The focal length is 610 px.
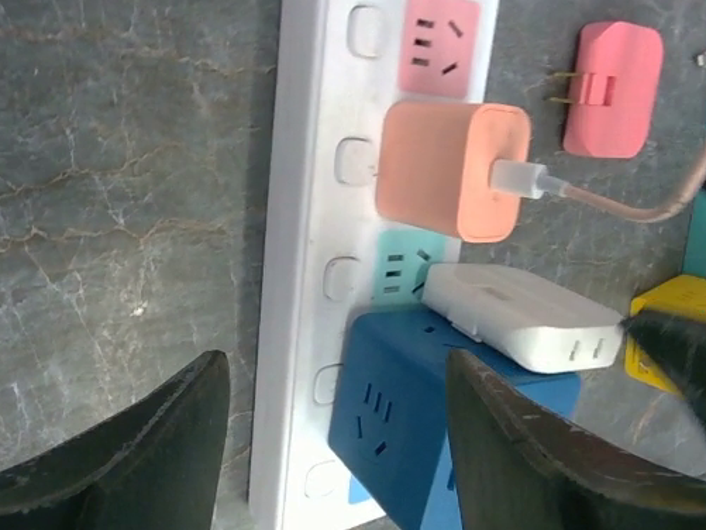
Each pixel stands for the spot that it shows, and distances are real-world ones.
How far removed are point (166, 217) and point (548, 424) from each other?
15.2 centimetres

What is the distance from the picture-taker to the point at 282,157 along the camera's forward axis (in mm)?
215

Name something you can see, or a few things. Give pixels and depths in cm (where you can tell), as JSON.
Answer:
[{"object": "yellow cube", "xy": [701, 309]}, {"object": "blue cube adapter", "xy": [426, 429], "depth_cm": 18.8}]

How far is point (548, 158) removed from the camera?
31.8 centimetres

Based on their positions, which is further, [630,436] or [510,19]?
[630,436]

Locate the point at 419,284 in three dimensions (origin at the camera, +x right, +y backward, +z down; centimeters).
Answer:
(2.6, -24.3, 0.8)

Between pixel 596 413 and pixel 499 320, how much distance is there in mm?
259

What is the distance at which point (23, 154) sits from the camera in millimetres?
179

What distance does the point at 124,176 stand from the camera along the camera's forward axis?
19.7 cm

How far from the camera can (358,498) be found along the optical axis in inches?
10.03

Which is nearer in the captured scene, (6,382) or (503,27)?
(6,382)

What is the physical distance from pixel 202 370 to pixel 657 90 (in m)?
0.34

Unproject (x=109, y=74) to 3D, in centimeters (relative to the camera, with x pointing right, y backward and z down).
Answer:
(-7.5, -18.7, -5.8)

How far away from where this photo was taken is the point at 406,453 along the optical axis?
0.639 ft

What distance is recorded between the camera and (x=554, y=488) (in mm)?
74

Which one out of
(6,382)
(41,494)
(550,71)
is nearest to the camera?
(41,494)

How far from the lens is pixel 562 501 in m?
0.07

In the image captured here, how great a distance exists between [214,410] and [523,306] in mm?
123
